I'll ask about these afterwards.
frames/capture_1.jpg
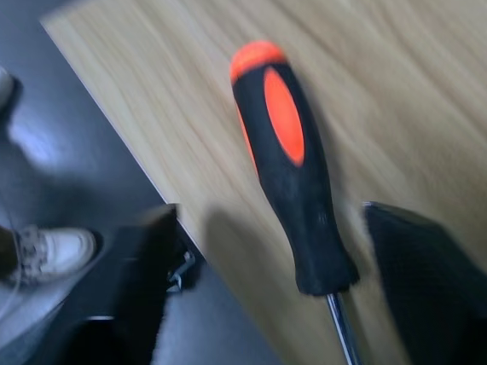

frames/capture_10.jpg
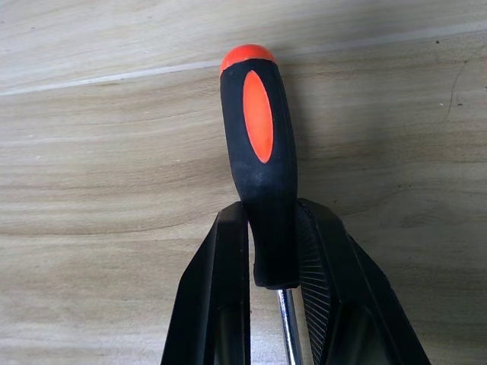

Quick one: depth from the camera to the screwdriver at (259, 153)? 0.094 m
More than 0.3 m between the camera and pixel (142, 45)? No
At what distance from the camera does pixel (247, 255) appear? 0.070 m
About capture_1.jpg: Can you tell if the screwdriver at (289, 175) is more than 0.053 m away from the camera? Yes
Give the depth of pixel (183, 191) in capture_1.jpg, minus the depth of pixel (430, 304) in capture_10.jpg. 0.030 m
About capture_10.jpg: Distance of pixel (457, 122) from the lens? 0.109 m
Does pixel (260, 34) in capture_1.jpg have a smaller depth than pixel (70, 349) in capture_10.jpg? No
